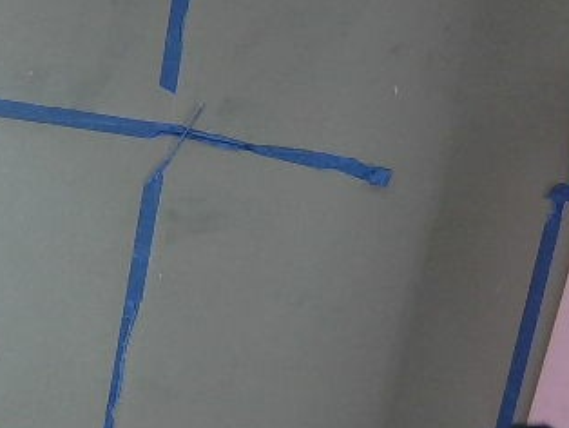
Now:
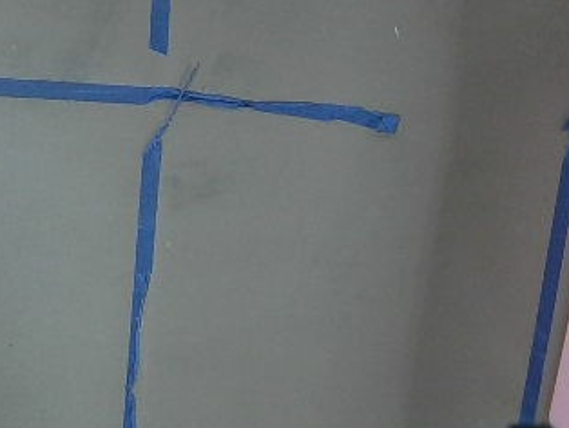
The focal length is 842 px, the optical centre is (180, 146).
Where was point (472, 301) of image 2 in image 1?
[447, 355]
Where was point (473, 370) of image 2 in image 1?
[443, 423]
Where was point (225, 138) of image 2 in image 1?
[224, 177]
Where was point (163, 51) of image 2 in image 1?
[172, 89]
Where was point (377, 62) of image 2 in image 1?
[375, 118]
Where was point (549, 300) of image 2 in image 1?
[522, 360]
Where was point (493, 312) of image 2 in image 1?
[467, 368]
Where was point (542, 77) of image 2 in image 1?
[530, 145]
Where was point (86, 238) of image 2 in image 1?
[81, 262]
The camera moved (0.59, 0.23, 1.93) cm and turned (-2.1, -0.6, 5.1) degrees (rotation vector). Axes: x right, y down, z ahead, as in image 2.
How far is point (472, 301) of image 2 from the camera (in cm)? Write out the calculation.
Same point in image 1: (447, 355)
Lens distortion: small
Without the rotation = (447, 355) rotated by (2.1, 0.6, -5.1) degrees = (471, 298)
Disparity in y = 298 - 301 = -3 px, too small to triangulate
Estimated depth ~ 48.5 cm
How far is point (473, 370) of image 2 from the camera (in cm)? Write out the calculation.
Same point in image 1: (443, 423)
Lens distortion: small
Without the rotation = (443, 423) rotated by (2.1, 0.6, -5.1) degrees = (472, 366)
Disparity in y = 366 - 370 = -4 px, too small to triangulate
Estimated depth ~ 49.3 cm
